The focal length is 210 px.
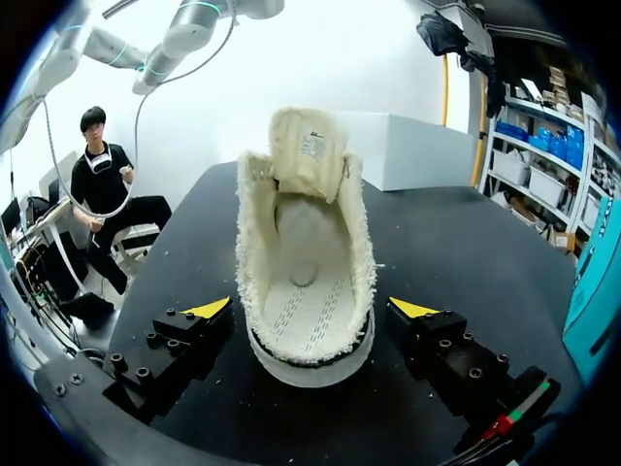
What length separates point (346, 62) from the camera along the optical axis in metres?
1.113

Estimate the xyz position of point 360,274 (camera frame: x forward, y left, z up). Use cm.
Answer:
(10.2, -2.5, -2.3)

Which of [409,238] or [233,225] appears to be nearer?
[409,238]

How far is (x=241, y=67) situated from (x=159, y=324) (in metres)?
1.491

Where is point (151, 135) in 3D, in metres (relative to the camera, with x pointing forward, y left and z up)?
(1.035, 1.174, 0.697)

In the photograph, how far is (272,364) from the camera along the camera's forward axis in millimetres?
82

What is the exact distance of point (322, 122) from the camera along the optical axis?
6.60 inches

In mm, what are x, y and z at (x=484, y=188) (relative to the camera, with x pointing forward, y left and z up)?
(1638, -1917, 463)

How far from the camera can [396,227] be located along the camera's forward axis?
0.799 ft

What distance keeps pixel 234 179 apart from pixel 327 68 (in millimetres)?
1278

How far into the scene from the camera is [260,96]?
112.9 centimetres

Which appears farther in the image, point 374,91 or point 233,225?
point 374,91

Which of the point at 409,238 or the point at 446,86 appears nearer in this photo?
the point at 409,238

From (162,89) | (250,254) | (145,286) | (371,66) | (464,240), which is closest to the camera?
(250,254)

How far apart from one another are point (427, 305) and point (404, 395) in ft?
0.258

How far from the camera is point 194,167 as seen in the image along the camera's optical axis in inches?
49.90

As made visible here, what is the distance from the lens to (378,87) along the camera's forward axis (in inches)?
48.91

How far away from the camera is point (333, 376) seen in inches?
3.21

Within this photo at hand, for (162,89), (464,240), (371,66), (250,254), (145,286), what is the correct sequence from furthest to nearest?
(371,66)
(162,89)
(464,240)
(145,286)
(250,254)

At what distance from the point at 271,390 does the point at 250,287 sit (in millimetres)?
64

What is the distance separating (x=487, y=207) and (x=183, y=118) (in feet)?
5.321

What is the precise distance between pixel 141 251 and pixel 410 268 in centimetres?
188.8

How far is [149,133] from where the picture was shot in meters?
1.023
